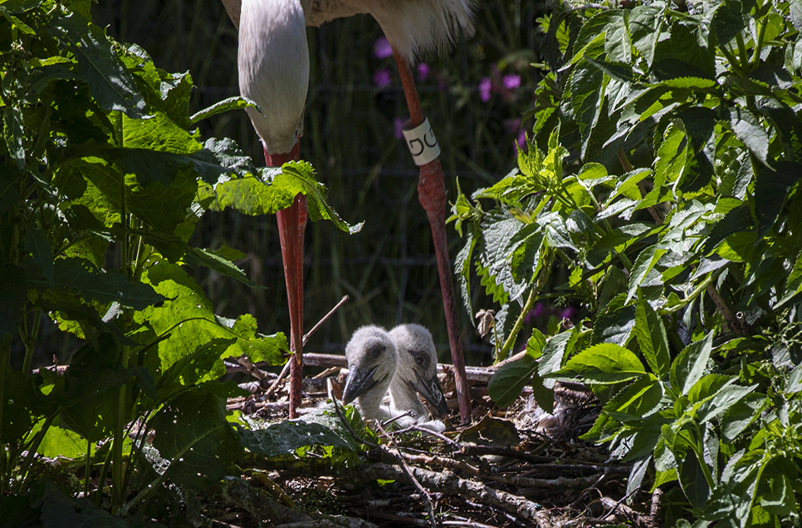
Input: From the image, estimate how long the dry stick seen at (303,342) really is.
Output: 0.132 m
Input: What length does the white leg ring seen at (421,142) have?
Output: 0.047 m
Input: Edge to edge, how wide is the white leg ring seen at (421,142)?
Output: 0.030 m
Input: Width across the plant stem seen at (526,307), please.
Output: 0.006 m
